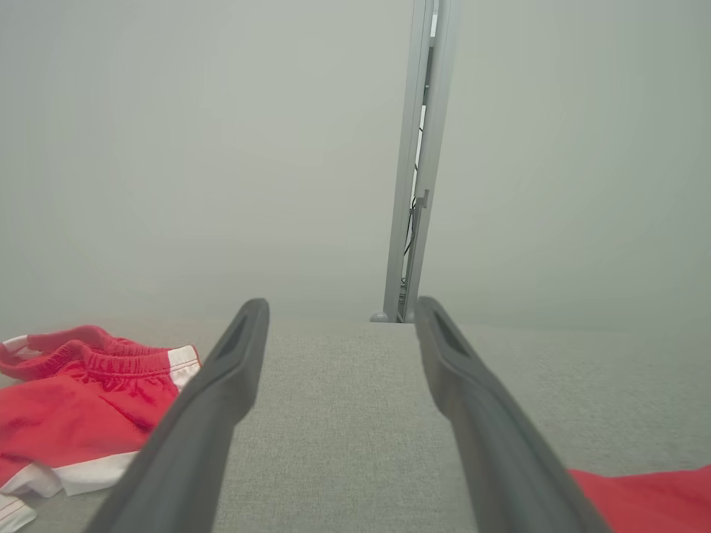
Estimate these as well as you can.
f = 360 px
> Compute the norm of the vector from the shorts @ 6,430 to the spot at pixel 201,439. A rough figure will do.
27 centimeters
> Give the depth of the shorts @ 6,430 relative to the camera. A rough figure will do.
22 centimeters
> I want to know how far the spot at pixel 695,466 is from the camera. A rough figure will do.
26 centimeters
